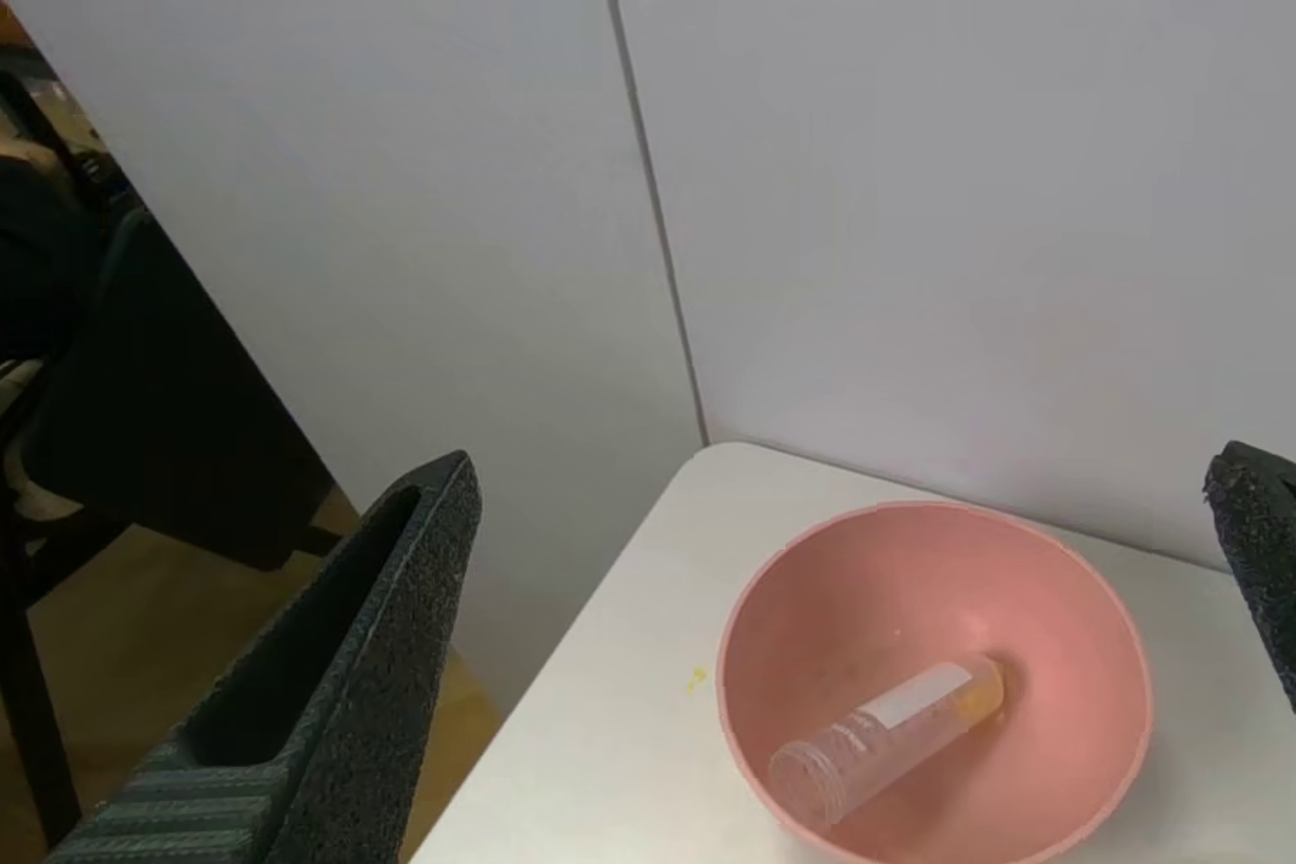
To slide the yellow pigment tube to the nearest side edge of the photo, which way should it move, right or left?
[a] right
[b] left
=> [a] right
Is it true that the yellow pigment tube is anywhere but the left half of the image?
[a] no
[b] yes
=> [b] yes
